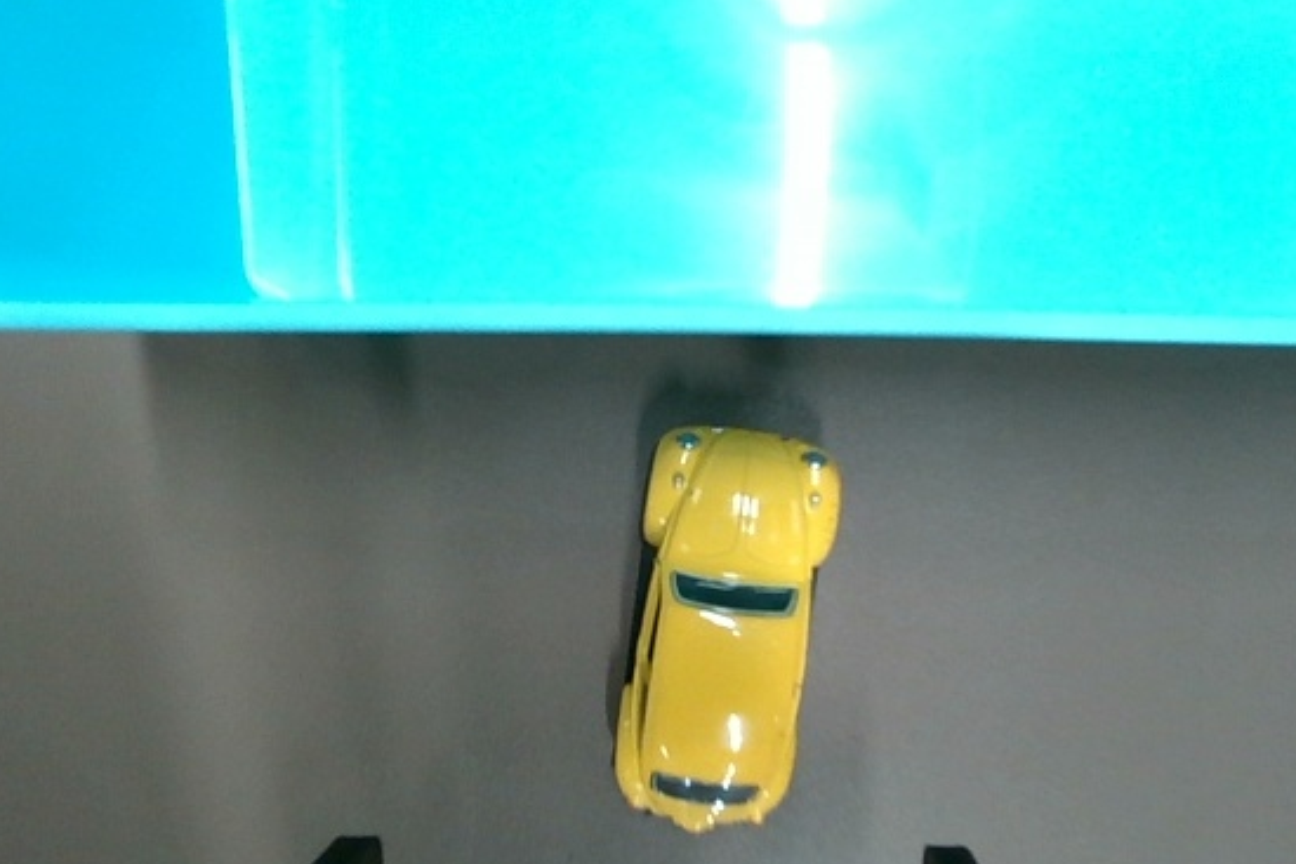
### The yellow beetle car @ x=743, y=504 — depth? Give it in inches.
8.5 in

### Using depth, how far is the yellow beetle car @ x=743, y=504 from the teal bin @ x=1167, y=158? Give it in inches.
5.6 in

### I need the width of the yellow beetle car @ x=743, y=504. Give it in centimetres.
4.0 cm

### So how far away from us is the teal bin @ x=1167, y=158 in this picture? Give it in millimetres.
231 mm

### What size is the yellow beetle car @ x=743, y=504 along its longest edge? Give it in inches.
4.0 in

